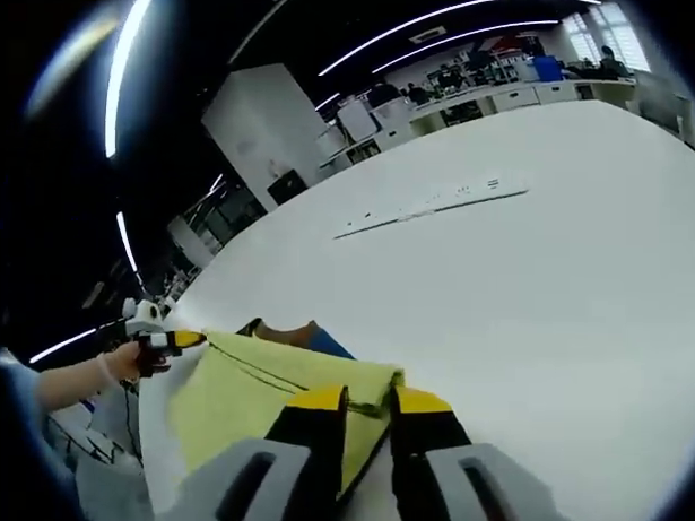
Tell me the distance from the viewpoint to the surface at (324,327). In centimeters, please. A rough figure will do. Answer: That's 22 cm.
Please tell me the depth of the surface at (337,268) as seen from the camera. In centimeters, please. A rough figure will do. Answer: That's 31 cm.
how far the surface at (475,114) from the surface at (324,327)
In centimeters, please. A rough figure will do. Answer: Somewhere around 467 cm.
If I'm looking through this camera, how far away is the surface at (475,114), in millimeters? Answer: Approximately 3252 mm.
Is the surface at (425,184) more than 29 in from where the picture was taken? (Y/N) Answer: N.
